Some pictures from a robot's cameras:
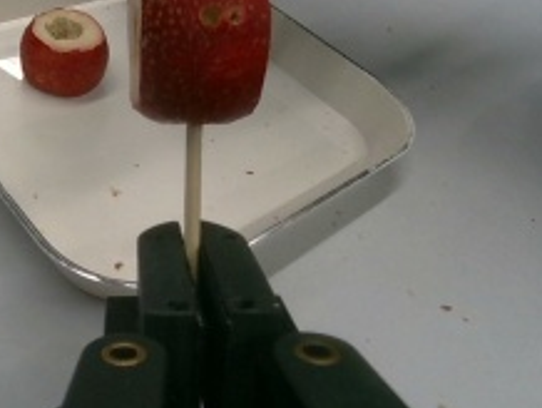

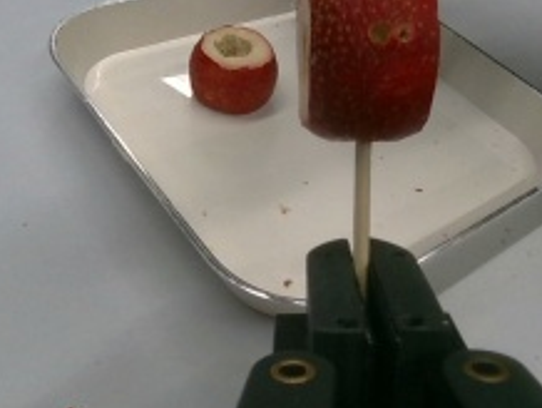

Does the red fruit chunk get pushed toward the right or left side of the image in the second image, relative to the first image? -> right
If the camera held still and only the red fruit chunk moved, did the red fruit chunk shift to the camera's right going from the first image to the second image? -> yes
